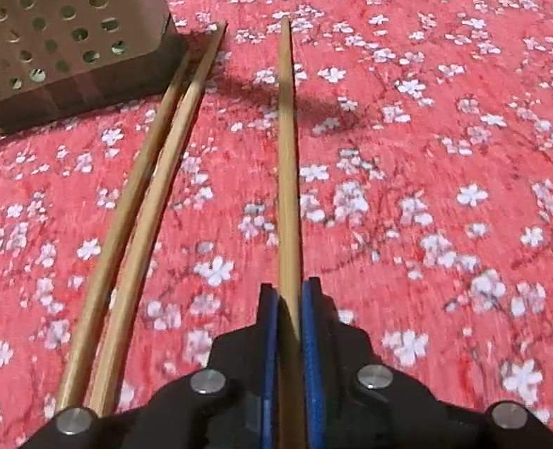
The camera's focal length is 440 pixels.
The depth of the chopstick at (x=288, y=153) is 17 cm.
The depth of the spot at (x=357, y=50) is 21 cm.
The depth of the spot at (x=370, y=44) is 21 cm.
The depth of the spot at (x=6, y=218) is 18 cm.
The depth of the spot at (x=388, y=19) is 22 cm.
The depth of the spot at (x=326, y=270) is 14 cm.
